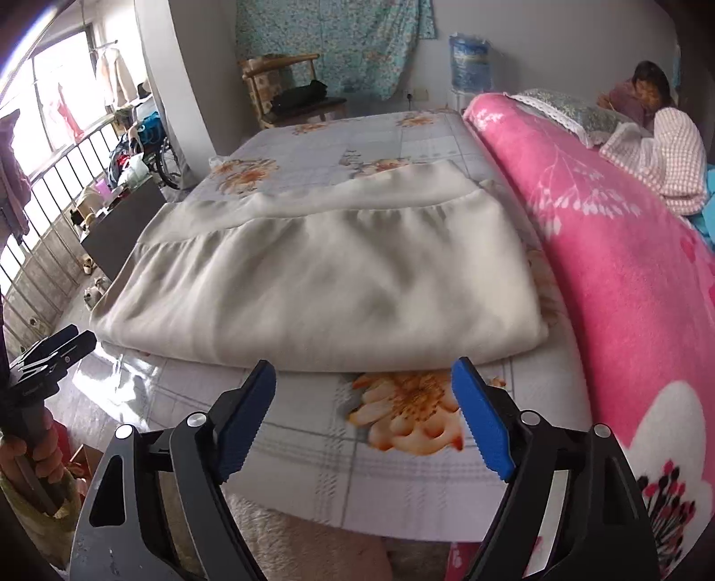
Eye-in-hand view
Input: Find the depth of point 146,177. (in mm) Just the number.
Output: 1047
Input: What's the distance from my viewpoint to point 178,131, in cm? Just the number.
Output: 121.6
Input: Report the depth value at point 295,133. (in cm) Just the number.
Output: 59.5
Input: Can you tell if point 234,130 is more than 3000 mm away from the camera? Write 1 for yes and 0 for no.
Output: 0
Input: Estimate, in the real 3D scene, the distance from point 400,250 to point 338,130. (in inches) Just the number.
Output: 18.9
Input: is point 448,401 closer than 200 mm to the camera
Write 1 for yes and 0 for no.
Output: 1
